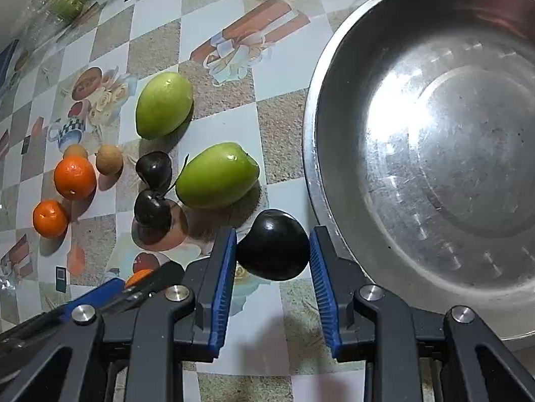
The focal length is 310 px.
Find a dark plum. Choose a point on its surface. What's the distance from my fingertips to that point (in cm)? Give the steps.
Where the fingertips would meet: pixel (271, 241), depth: about 12.9 cm
Dark plum: pixel (273, 251), depth: about 11.3 cm
Forward = object depth - fingertip depth = 11.3 - 12.9 = -1.6 cm
Right of the fingertips: about 0.0 cm
Down from the fingertips: about -0.1 cm
Total distance = sqrt(forward^2 + right^2 + down^2) = sqrt((-1.6)^2 + 0.0^2 + (-0.1)^2) = 1.6 cm
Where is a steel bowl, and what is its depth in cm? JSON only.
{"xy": [478, 162], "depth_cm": 15.9}
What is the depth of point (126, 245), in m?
0.22
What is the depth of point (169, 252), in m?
0.21
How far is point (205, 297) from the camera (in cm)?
7.6
